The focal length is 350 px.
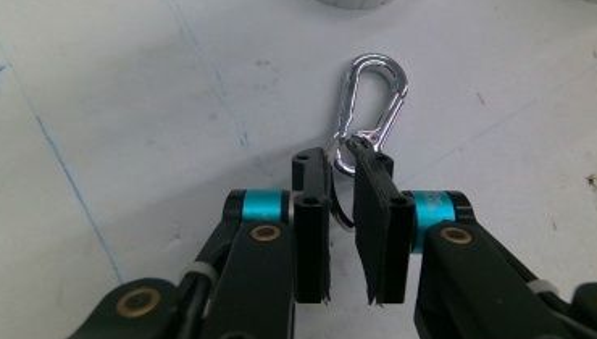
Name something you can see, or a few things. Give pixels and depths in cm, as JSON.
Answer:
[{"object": "small silver carabiner", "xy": [375, 96], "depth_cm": 13.0}]

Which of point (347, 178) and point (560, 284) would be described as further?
point (560, 284)

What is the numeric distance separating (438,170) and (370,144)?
3.9 cm

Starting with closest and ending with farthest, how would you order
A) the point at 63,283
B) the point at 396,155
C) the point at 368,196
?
the point at 368,196 → the point at 63,283 → the point at 396,155

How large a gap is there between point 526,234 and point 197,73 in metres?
0.136

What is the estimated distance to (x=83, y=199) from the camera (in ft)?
0.356

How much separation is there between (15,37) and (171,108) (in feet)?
0.175

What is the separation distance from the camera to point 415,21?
13.8 centimetres

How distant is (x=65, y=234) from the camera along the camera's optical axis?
0.106 meters

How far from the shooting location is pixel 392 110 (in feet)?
0.421

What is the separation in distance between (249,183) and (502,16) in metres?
0.129

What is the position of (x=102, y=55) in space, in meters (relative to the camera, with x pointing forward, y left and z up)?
(0.116, 0.065, 0.038)

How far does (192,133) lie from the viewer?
0.117m

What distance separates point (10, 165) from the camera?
4.20 inches

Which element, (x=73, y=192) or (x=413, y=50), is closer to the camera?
(x=73, y=192)

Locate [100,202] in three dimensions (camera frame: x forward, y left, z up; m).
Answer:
(0.109, 0.061, -0.010)

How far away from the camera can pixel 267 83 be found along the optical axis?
0.124 m

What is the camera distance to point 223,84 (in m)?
0.121
